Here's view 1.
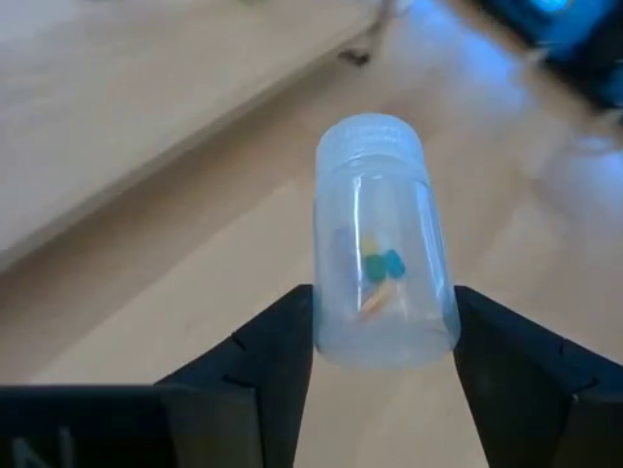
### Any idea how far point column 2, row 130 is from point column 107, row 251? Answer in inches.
3

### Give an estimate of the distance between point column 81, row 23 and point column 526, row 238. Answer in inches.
13

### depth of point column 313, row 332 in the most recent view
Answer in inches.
4

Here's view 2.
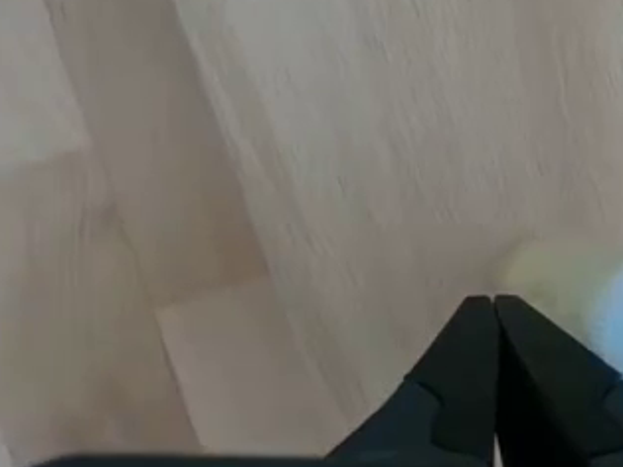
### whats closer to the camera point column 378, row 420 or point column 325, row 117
point column 378, row 420

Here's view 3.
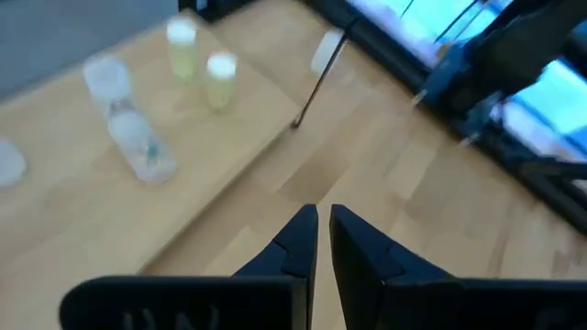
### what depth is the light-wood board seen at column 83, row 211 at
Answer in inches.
10

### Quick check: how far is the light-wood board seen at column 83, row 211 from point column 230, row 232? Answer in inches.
5

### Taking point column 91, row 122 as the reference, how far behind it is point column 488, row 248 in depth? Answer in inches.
5

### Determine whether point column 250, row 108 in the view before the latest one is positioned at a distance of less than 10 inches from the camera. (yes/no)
Yes

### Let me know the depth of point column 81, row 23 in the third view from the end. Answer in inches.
10

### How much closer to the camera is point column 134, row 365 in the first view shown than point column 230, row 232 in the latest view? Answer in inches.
4

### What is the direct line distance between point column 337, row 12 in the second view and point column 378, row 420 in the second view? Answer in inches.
4

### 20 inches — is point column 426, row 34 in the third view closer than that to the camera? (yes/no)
No

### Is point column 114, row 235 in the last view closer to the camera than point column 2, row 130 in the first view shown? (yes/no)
No

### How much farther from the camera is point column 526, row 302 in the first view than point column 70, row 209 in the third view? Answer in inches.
2

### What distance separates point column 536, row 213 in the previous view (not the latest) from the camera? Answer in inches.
5

